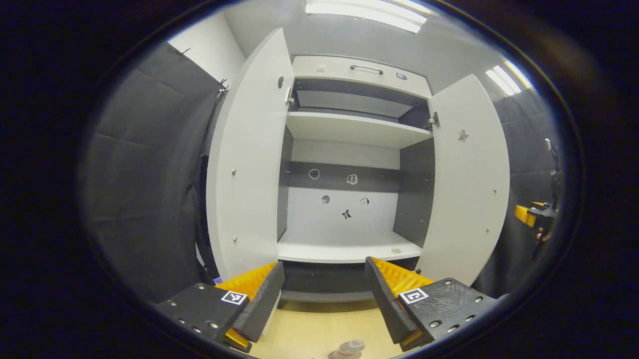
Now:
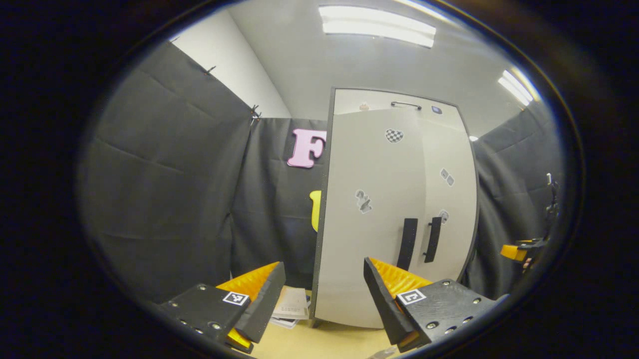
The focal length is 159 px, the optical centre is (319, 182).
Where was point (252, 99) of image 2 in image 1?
[220, 73]
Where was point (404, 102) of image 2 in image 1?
[365, 67]
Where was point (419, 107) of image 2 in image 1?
[381, 72]
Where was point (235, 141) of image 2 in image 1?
[199, 113]
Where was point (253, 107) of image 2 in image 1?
[221, 81]
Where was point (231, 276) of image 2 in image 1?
[200, 255]
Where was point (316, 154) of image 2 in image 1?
hidden
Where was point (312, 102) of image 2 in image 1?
hidden
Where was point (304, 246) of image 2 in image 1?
hidden
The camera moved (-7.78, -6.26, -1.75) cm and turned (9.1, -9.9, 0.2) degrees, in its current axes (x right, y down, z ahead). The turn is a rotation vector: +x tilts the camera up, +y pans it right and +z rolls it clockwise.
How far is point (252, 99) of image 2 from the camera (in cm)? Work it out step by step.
Same point in image 1: (220, 73)
Lens distortion: too large to triangulate
Depth by eye ≈ 150.7 cm
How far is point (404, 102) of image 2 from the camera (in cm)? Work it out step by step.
Same point in image 1: (365, 67)
Lens distortion: too large to triangulate
Depth by eye ≈ 45.7 cm
